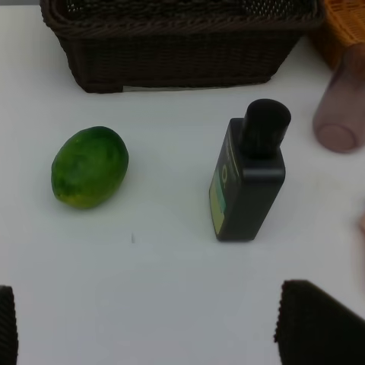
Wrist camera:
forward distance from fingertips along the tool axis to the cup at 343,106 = 349 millimetres
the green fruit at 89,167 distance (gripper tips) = 275 millimetres
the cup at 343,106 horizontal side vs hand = right
